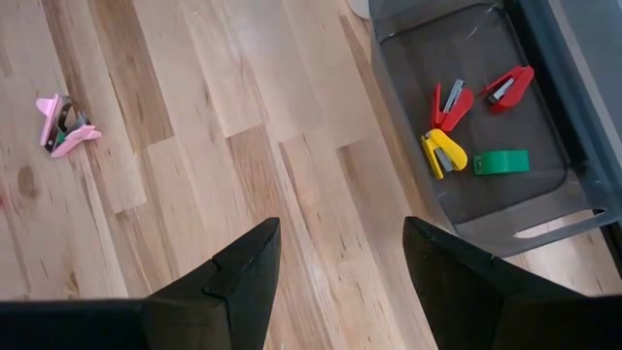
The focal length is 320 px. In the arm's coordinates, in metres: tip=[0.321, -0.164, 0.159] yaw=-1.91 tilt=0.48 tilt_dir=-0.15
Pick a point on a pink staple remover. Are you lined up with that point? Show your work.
Pink staple remover: pixel (61, 137)
Where the gripper would land: (347, 217)
Offset right in the picture ≈ -0.259 m
Offset up in the picture ≈ 0.071 m
Picture right, in the arm's axes = (cos(yaw), sin(yaw)) = (cos(-1.91), sin(-1.91)) = (-0.333, -0.943)
Picture up, in the arm's axes = (-sin(yaw), cos(yaw)) = (0.943, -0.333)
Move = offset right * picture right + offset up * picture up = -0.259 * (-0.333, -0.943) + 0.071 * (0.943, -0.333) = (0.153, 0.221) m
Goal = tip + move = (0.321, -0.164) + (0.153, 0.221) = (0.474, 0.057) m
Distance to move = sqrt(0.153^2 + 0.221^2) = 0.269 m
Lined up (within 0.02 m)? 0.269 >= 0.02, so no
